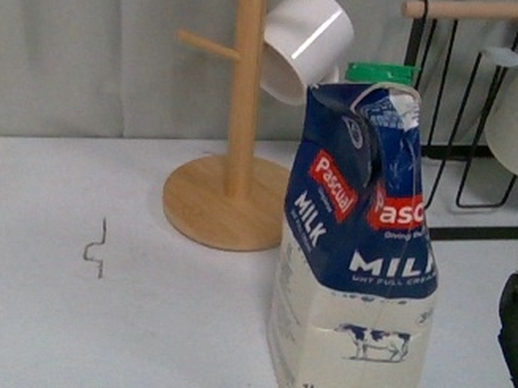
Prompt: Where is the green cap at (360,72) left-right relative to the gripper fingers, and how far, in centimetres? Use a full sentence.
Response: In the left-right direction, the green cap at (360,72) is displaced from the claw by 8.1 cm right.

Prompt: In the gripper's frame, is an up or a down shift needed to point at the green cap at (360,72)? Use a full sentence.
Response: To aim directly at the green cap at (360,72), the end effector must shift, in its own frame, down.

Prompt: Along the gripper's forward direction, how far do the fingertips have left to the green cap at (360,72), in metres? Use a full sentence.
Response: The approach-axis offset between the TCP and the green cap at (360,72) is 0.201 m.

